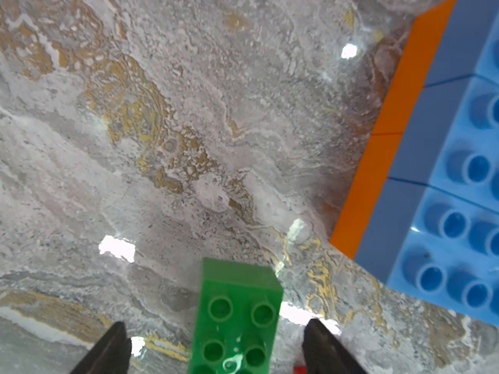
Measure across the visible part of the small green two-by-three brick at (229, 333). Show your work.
Actual size ≈ 3.2 cm
Opposite edges: (194, 329), (274, 340)
Apparent size = √((274 - 194)² + (340 - 329)²) = 81 px
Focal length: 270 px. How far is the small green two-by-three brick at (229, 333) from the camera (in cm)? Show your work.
Distance = focal length × actual size / apparent size = 270 × 3.2 / 81 = 10.7 cm
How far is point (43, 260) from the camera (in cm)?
11.4
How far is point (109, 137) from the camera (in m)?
0.109
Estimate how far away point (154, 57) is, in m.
0.107
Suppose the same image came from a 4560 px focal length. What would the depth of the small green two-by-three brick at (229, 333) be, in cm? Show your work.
Distance = focal length × actual size / apparent size = 4560 × 3.2 / 81 = 180.1 cm
